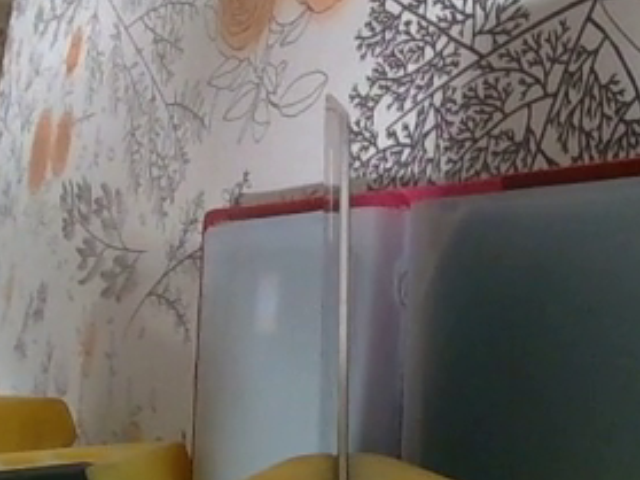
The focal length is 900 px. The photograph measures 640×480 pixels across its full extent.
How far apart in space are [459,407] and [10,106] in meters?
0.422

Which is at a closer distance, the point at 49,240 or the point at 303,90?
the point at 303,90

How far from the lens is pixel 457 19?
0.143 m

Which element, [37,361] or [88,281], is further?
[37,361]

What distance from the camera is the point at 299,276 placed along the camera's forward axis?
15.1cm

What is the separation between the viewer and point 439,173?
0.143 m

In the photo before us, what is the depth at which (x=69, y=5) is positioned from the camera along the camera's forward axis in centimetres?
39.1

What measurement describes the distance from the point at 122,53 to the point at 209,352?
0.162 m

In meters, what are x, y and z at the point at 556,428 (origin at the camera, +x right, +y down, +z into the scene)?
(0.027, 0.021, 0.103)

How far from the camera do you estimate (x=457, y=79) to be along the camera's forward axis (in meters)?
0.141

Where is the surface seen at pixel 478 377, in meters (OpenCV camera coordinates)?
(0.020, 0.017, 0.114)

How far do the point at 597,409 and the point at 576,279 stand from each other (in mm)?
14

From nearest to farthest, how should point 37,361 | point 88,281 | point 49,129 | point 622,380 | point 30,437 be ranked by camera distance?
point 622,380
point 30,437
point 88,281
point 37,361
point 49,129

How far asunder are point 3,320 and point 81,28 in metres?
0.147

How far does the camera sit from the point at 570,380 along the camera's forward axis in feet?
0.331

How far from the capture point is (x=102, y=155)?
31.6 centimetres

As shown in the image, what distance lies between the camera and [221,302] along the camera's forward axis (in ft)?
0.580

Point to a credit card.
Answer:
(338,251)
